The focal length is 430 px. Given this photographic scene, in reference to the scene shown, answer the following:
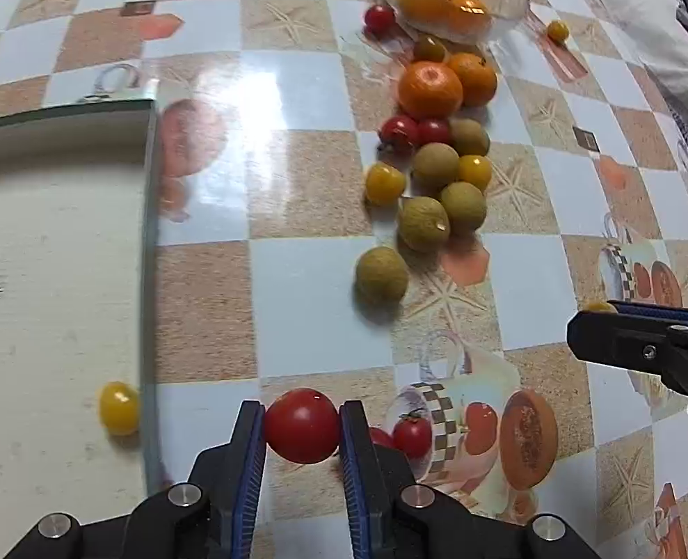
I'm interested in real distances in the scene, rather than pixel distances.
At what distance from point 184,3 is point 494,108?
232 millimetres

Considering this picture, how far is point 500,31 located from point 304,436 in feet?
0.97

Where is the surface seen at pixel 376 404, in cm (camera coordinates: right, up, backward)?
(1.6, -5.8, -19.4)

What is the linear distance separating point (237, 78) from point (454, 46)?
166mm

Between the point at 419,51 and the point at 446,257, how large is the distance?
14.4 centimetres

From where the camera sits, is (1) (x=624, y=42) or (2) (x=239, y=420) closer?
(2) (x=239, y=420)

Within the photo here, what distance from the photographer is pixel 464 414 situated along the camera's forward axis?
202mm

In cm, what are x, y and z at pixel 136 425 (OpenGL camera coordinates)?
(-8.3, -5.8, -15.1)

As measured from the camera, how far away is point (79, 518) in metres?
0.14

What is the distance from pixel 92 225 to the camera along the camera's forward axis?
184mm

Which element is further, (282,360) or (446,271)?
(446,271)

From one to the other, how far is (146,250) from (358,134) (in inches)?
5.30

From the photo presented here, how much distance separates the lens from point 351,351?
0.652ft

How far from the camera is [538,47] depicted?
31.5 centimetres

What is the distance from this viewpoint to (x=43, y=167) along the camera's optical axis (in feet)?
0.61

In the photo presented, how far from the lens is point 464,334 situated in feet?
0.70

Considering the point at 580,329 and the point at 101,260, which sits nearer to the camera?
the point at 580,329

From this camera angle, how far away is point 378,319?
8.13 inches

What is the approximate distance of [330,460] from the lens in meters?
0.18

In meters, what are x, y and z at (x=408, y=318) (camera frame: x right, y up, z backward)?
(0.032, -0.019, -0.210)

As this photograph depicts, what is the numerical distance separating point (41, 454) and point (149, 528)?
13.5cm

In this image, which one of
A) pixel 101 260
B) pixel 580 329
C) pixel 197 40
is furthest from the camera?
pixel 197 40

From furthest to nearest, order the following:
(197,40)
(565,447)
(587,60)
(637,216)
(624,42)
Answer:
(624,42), (587,60), (637,216), (197,40), (565,447)
